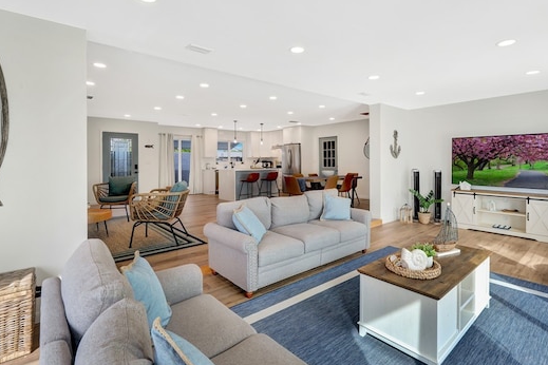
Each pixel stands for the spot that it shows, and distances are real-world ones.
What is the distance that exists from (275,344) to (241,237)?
1.42m

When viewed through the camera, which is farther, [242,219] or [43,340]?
[242,219]

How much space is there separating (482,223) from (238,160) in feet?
28.5

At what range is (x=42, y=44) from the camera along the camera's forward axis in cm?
234

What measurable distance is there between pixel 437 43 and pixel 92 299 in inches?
132

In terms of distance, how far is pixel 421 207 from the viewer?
591 centimetres

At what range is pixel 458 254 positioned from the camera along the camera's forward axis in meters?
2.58

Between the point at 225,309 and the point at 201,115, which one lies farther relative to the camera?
the point at 201,115

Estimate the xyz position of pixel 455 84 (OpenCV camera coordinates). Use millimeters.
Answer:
(2802, -1512, 4203)

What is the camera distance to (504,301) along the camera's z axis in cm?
265

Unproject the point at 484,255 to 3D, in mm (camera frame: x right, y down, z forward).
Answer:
(1894, 656, 2515)

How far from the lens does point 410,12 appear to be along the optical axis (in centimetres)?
214

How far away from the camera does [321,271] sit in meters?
3.38

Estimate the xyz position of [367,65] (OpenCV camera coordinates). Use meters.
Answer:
(1.17, -1.45, 3.40)

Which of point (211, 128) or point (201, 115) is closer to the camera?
point (201, 115)

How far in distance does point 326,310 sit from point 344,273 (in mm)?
839

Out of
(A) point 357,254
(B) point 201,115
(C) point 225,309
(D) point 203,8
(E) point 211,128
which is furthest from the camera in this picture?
(E) point 211,128

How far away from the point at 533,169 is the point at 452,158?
4.19 feet

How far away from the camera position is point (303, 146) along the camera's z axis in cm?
983

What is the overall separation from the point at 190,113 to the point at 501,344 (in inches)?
282

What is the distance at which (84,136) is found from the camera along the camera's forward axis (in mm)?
2547

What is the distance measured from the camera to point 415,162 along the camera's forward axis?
20.6 feet

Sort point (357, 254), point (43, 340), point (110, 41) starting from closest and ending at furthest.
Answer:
1. point (43, 340)
2. point (110, 41)
3. point (357, 254)
